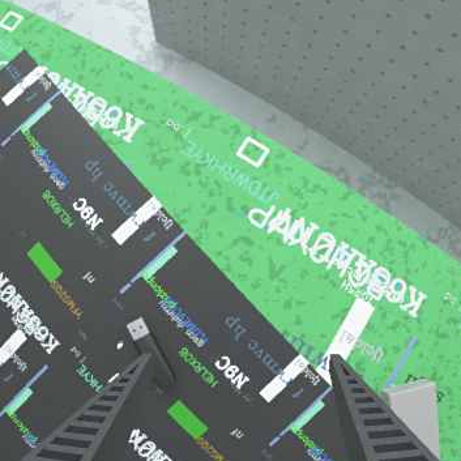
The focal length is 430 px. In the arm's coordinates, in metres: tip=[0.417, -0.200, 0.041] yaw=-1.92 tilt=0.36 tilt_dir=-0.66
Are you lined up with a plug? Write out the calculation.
Plug: at (152, 346)
Going straight down, the gripper lands at: (230, 333)
Offset right in the picture ~ -0.053 m
Offset up in the picture ~ -0.007 m
Picture right, in the arm's axes = (cos(yaw), sin(yaw)) = (cos(-1.92), sin(-1.92)) = (-0.342, -0.940)
Picture up, in the arm's axes = (-sin(yaw), cos(yaw)) = (0.940, -0.342)
Move = offset right * picture right + offset up * picture up = -0.053 * (-0.342, -0.940) + (-0.007) * (0.940, -0.342) = (0.012, 0.052) m
Target = tip + move = (0.417, -0.200) + (0.012, 0.052) = (0.429, -0.148) m
Length of the move = sqrt(0.012**2 + 0.052**2) = 0.053 m
Lined up (within 0.02 m)? 0.053 >= 0.02, so no
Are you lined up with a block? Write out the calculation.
Block: at (417, 410)
Going straight down, the gripper lands at: (230, 333)
Offset right in the picture ~ 0.133 m
Offset up in the picture ~ -0.060 m
Picture right, in the arm's axes = (cos(yaw), sin(yaw)) = (cos(-1.92), sin(-1.92)) = (-0.342, -0.940)
Picture up, in the arm's axes = (-sin(yaw), cos(yaw)) = (0.940, -0.342)
Move = offset right * picture right + offset up * picture up = 0.133 * (-0.342, -0.940) + (-0.060) * (0.940, -0.342) = (-0.102, -0.104) m
Target = tip + move = (0.417, -0.200) + (-0.102, -0.104) = (0.315, -0.304) m
Length of the move = sqrt((-0.102)**2 + (-0.104)**2) = 0.146 m
Lined up (within 0.02 m)? 0.146 >= 0.02, so no
